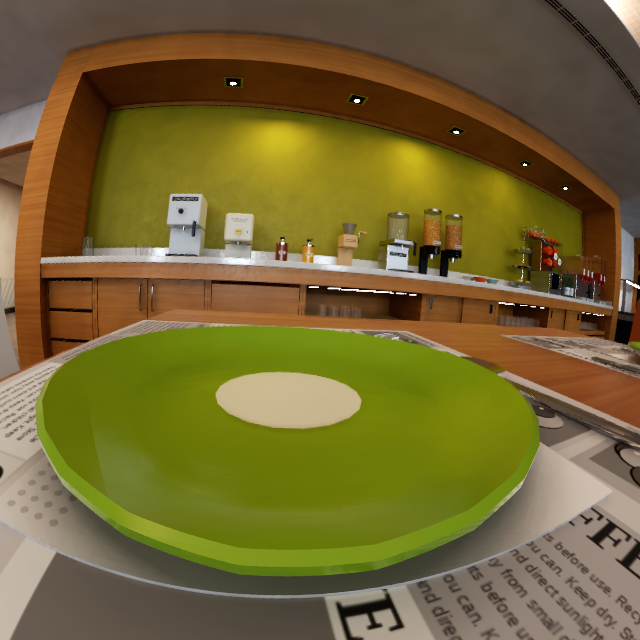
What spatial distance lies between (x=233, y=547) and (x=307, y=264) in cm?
182.2

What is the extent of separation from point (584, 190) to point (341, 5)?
355.9 centimetres

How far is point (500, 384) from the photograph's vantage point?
0.092m

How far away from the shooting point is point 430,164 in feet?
8.421

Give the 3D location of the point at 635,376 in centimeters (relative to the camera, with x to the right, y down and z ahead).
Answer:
(25.2, 4.5, 14.3)

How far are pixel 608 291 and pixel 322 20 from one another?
4.741m

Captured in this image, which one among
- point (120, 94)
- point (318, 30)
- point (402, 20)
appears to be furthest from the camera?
point (120, 94)

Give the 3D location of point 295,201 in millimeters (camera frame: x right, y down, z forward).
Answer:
(-201, -972, 2340)

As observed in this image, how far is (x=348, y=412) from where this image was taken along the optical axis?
0.304 ft

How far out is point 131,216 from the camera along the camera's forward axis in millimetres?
2036

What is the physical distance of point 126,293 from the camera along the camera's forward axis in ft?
5.384

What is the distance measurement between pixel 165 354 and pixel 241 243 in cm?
209.8

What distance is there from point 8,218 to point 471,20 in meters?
7.458

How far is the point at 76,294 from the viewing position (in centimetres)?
154.7

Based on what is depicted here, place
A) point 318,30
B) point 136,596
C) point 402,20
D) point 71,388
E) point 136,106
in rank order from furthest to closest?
point 136,106, point 318,30, point 402,20, point 71,388, point 136,596

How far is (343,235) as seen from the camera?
7.345 ft

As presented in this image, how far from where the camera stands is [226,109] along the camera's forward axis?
2070 mm

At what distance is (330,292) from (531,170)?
9.195 ft

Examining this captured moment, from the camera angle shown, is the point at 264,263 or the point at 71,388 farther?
the point at 264,263

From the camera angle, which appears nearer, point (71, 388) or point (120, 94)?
point (71, 388)

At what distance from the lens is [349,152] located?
7.794 ft

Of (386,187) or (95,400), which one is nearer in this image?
(95,400)

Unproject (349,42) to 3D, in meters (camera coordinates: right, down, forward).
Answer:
(0.217, -2.043, 1.548)
